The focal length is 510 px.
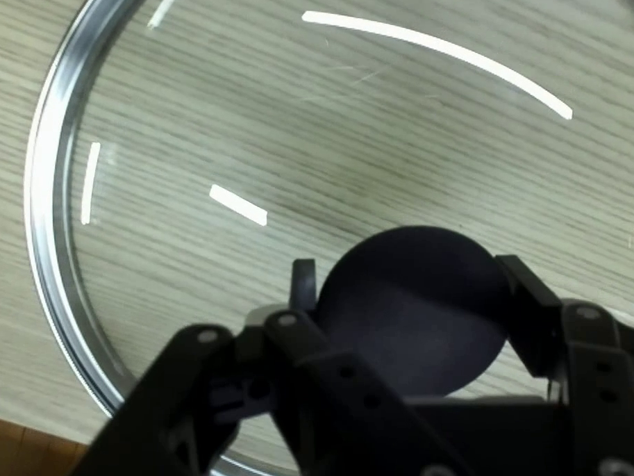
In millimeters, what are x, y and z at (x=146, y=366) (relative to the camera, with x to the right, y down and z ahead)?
(-78, 59, 231)

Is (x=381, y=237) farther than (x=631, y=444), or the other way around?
(x=381, y=237)

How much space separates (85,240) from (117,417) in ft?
0.45

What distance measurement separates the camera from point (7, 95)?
19.0 cm

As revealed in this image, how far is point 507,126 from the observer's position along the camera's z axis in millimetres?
197

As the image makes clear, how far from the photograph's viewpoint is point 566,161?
0.664 ft

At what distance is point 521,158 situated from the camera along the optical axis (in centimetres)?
20.2

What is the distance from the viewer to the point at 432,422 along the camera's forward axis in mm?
90

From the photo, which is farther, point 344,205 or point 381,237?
point 344,205

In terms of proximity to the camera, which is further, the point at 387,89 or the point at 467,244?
the point at 387,89

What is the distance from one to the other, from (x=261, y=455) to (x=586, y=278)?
17.0cm

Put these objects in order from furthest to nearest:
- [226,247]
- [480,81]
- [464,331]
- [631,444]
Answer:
[226,247], [480,81], [464,331], [631,444]

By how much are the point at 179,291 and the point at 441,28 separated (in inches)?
5.86

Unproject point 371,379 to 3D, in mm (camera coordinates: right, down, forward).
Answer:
(10, 25, 91)

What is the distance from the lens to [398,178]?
0.20 m

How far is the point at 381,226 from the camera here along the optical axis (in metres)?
0.21

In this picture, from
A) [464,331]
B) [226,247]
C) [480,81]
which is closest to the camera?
[464,331]

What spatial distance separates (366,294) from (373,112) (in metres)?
0.08

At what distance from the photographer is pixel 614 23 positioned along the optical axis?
185mm

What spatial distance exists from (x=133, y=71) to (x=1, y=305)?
0.12 m

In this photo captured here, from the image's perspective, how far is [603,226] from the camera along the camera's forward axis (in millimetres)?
212

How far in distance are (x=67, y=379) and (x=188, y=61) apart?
15.4 cm

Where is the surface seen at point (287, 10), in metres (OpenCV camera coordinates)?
(-0.011, -0.082, 0.182)
